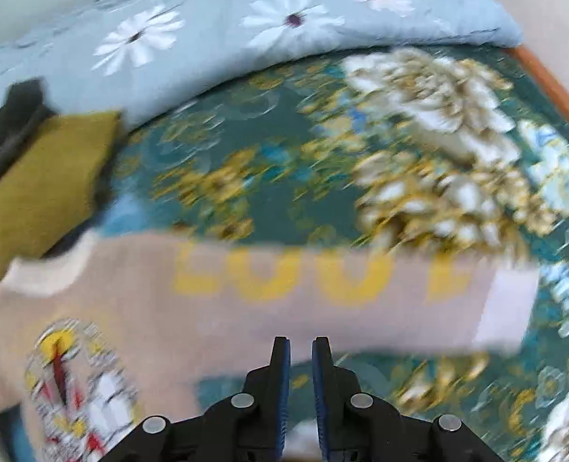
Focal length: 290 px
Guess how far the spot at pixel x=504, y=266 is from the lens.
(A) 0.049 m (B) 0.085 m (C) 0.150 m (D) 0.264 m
D
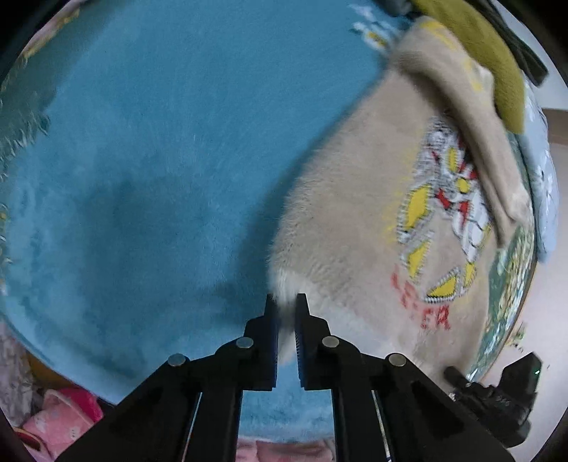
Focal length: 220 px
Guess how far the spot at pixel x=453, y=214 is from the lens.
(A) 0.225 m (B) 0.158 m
B
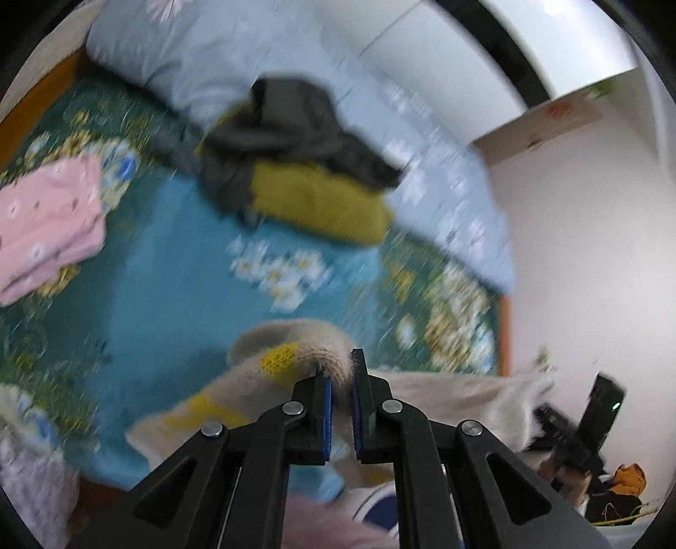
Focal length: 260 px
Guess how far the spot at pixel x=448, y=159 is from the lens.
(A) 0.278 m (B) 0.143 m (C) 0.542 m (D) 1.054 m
D
